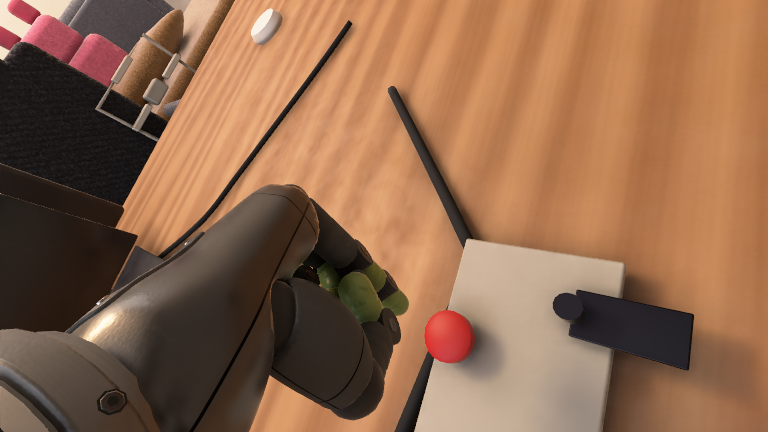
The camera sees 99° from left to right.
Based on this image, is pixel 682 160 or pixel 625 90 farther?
pixel 625 90

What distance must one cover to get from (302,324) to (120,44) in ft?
11.461

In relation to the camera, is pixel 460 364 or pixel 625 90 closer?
pixel 460 364

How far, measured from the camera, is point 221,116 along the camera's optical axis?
0.788m

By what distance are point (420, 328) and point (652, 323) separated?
0.166 m

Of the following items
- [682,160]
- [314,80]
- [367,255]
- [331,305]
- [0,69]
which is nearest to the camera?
[331,305]

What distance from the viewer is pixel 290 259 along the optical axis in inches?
4.23

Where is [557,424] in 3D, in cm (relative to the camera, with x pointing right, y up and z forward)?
(10.4, -12.5, 19.9)

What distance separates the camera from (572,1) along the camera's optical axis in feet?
1.111

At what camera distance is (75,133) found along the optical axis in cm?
124.2

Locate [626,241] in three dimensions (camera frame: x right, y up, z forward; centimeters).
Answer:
(17.1, -1.8, 23.3)

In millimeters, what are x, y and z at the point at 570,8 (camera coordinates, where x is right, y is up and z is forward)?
(190, 211, 337)

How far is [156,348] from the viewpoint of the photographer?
64 millimetres

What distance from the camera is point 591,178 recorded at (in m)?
0.263

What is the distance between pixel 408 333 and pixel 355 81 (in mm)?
386

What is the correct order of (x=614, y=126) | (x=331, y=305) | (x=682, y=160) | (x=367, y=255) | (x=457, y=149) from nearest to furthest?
(x=331, y=305)
(x=367, y=255)
(x=682, y=160)
(x=614, y=126)
(x=457, y=149)

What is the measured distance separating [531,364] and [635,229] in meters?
0.120

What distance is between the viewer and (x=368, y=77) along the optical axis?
19.56 inches

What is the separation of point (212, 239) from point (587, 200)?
26.5 cm

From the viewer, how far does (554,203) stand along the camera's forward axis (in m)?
0.271

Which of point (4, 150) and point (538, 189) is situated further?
point (4, 150)

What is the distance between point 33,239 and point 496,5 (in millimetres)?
697

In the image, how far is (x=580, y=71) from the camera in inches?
11.95
